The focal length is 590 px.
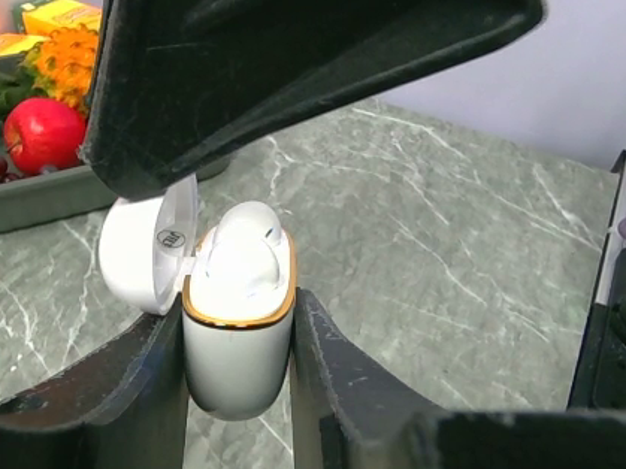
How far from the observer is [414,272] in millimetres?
527

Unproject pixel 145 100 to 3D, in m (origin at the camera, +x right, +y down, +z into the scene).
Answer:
(-0.028, -0.022, 0.096)

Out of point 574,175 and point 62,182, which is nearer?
point 62,182

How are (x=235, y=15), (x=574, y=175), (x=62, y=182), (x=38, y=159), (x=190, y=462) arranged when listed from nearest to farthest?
(x=235, y=15), (x=190, y=462), (x=62, y=182), (x=38, y=159), (x=574, y=175)

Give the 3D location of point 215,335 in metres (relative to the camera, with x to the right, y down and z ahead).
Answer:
(-0.019, 0.019, 0.111)

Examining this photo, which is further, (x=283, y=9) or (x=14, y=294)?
(x=14, y=294)

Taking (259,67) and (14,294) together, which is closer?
(259,67)

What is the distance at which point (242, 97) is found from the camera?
101mm

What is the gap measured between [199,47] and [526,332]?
452mm

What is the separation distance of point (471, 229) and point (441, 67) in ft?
1.646

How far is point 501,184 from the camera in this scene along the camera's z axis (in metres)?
0.640

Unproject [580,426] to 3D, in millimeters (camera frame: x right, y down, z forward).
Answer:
(15, 11, 35)

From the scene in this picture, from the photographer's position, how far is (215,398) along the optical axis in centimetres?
11.8

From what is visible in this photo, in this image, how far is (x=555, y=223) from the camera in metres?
0.598

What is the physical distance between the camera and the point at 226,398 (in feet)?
0.387

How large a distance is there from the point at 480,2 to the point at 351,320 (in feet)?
1.313

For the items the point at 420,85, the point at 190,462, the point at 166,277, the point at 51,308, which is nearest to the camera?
the point at 166,277

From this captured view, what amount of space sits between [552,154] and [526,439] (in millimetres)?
719

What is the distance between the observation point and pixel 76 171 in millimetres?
493

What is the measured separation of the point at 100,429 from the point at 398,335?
0.422 m

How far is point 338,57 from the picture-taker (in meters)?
0.101

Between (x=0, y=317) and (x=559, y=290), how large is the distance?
1.541 feet

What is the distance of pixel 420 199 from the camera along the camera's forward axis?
1.999 feet
